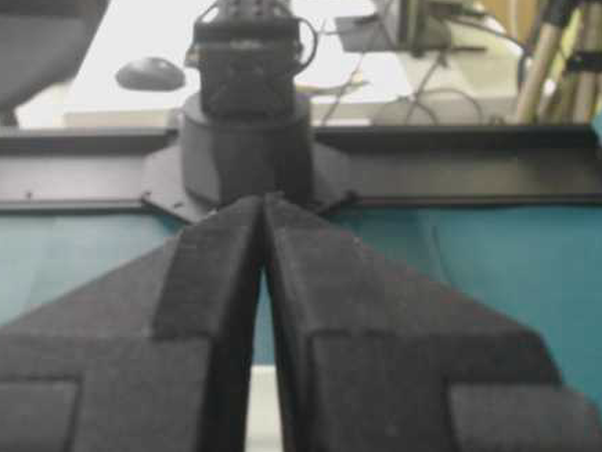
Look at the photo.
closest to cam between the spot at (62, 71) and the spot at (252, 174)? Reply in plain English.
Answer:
The spot at (62, 71) and the spot at (252, 174) differ in depth, and the closer of them is the spot at (252, 174).
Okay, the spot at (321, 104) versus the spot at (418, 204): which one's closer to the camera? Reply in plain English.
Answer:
Depth-wise, of the spot at (321, 104) and the spot at (418, 204), the nearer is the spot at (418, 204).
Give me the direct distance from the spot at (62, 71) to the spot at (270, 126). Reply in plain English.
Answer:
distance from the spot at (62, 71) to the spot at (270, 126) is roughly 139.1 centimeters
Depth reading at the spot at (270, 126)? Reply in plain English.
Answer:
The distance from the camera to the spot at (270, 126) is 76.3 centimeters.
